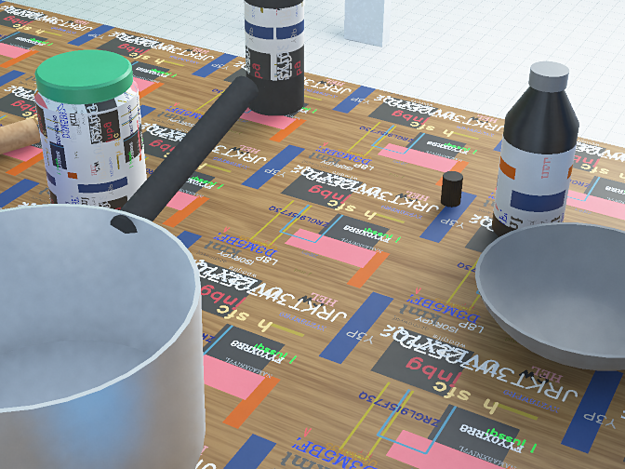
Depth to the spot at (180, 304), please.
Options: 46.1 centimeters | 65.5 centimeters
65.5 centimeters
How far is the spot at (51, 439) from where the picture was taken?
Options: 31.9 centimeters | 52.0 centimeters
52.0 centimeters
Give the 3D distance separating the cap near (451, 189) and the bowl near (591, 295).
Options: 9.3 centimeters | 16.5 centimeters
16.5 centimeters
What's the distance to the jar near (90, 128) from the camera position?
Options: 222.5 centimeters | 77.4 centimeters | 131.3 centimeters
77.4 centimeters
